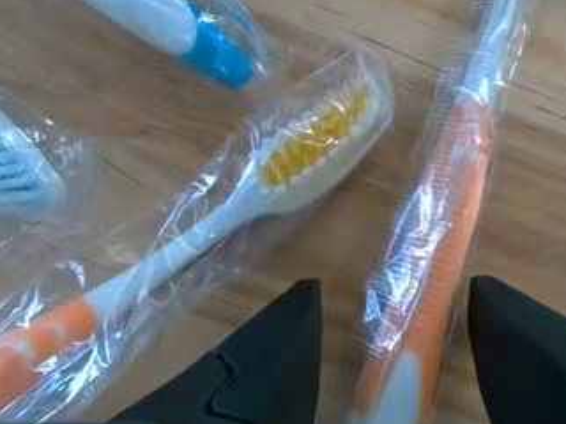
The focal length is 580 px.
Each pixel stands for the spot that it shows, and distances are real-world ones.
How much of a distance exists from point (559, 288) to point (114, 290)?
0.274 feet

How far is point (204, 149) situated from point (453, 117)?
48 millimetres

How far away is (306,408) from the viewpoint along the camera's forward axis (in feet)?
0.290

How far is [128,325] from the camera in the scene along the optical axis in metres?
0.108

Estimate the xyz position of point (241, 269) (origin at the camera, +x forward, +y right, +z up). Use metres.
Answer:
(0.109, -0.007, -0.011)

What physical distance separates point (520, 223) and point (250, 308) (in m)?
0.054

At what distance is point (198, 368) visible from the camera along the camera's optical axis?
0.234 ft

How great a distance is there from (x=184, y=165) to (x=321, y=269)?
3.2cm

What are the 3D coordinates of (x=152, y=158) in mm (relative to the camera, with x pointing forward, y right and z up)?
(111, -24, 10)

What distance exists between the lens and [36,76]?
113 mm

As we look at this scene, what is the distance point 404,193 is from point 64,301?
0.215 feet

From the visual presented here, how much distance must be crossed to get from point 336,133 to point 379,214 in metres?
0.018

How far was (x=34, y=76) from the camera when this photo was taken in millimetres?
113

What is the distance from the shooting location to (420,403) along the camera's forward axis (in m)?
0.096

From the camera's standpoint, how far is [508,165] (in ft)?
0.356

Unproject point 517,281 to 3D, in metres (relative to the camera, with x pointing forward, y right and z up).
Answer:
(0.106, 0.045, -0.013)

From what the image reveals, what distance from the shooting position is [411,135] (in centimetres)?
10.9

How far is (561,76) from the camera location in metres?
0.109
